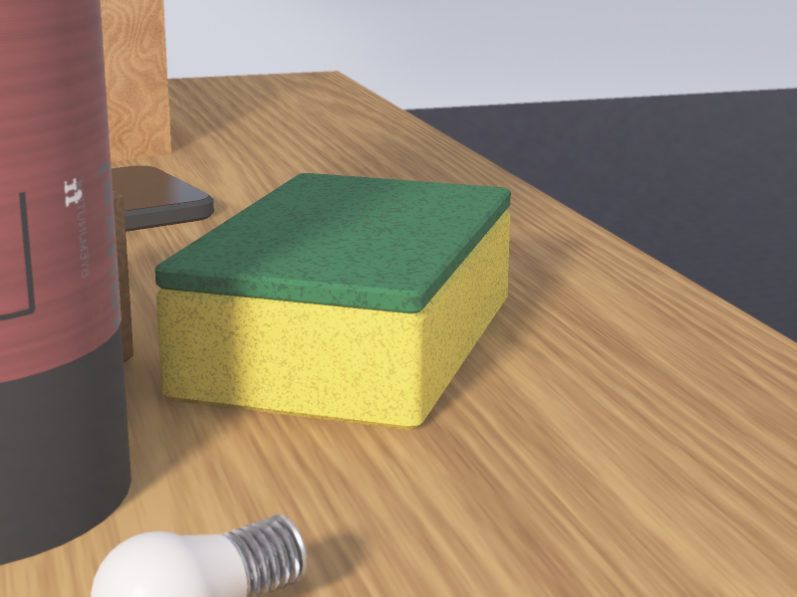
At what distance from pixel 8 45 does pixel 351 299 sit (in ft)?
0.373

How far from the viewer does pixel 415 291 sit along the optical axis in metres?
0.329

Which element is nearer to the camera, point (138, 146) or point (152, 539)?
point (152, 539)

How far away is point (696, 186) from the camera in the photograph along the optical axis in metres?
4.070

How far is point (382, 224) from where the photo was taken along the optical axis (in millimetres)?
386

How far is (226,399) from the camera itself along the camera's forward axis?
1.156ft

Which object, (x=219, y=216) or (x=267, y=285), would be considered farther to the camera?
(x=219, y=216)

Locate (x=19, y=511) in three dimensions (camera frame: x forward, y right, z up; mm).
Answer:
(276, -78, -44)

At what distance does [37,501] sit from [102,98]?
85 mm

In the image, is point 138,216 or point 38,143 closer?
point 38,143

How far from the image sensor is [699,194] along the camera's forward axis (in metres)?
3.978

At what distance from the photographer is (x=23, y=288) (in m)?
0.264

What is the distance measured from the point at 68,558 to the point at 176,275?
0.089m

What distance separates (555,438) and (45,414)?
5.07 inches

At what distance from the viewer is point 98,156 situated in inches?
10.95

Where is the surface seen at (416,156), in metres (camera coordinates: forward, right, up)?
(0.640, 0.009, 0.068)

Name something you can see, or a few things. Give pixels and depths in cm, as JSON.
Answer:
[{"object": "bulb", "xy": [205, 563], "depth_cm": 24.2}]

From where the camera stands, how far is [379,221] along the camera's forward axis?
38.9 cm
